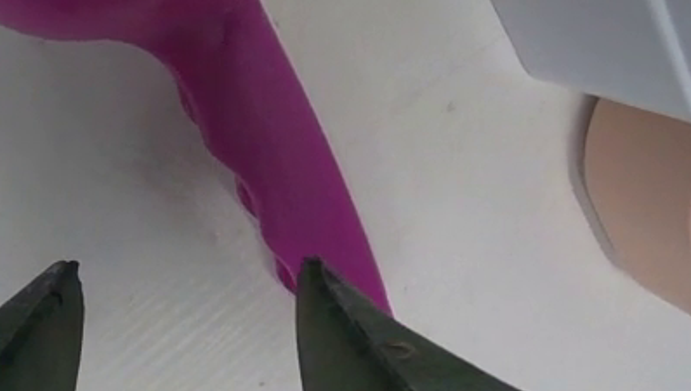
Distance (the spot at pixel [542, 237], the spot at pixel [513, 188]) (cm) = 2.3
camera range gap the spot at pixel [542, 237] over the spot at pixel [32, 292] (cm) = 13.3
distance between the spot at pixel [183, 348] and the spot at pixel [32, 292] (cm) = 8.5
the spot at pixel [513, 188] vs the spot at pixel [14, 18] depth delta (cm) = 12.2
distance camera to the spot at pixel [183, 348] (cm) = 19.9
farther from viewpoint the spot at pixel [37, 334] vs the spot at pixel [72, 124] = spot at pixel [72, 124]
